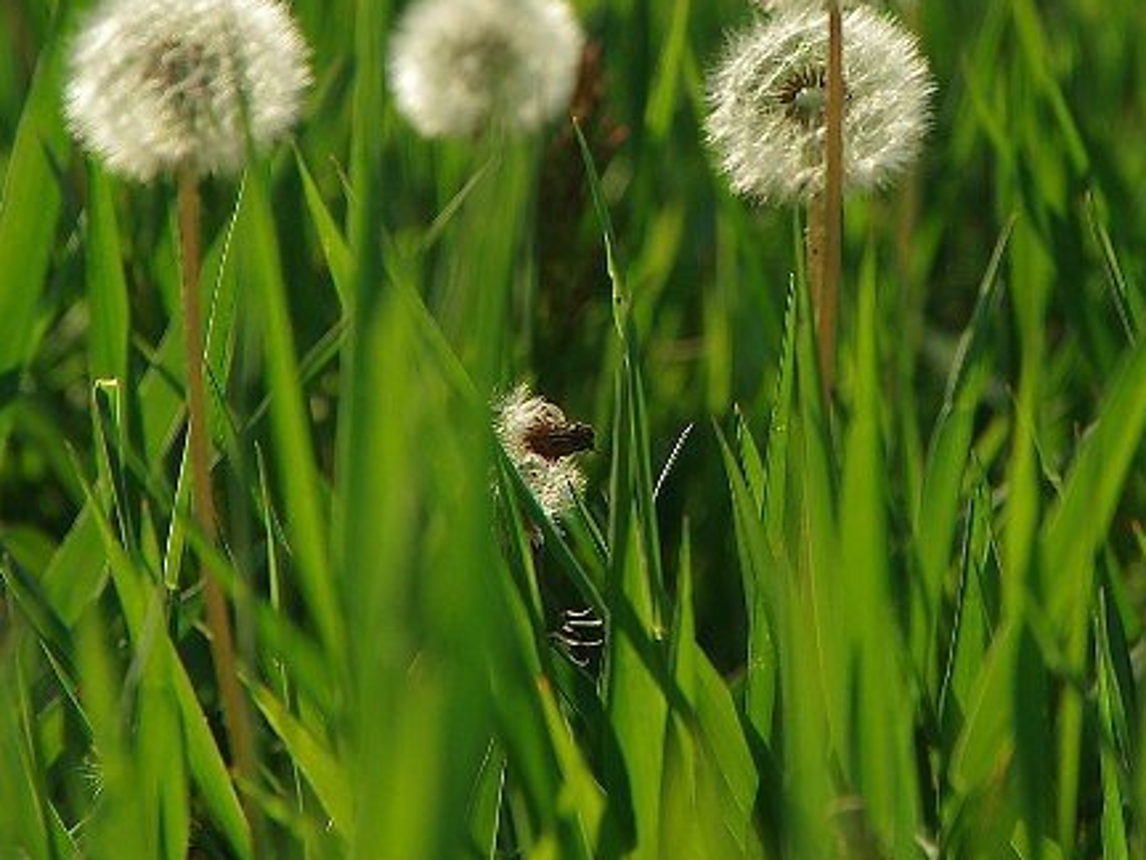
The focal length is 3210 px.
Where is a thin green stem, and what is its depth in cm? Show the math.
Location: (831, 211)
Endpoints: (828, 402), (839, 6)
Size in pixels = √((839 - 828)² + (402 - 6)²) = 396 px
Actual size ≈ 6.8 cm
Depth = focal length × actual size / size in pixels = 3210 × 6.8 / 396 = 55.1 cm
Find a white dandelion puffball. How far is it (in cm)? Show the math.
Location: (184, 72)
Endpoints: (64, 112), (298, 33)
Size in pixels = √((298 - 64)² + (112 - 33)²) = 247 px
Actual size ≈ 4.4 cm
Depth = focal length × actual size / size in pixels = 3210 × 4.4 / 247 = 57.2 cm
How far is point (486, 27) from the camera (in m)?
0.673
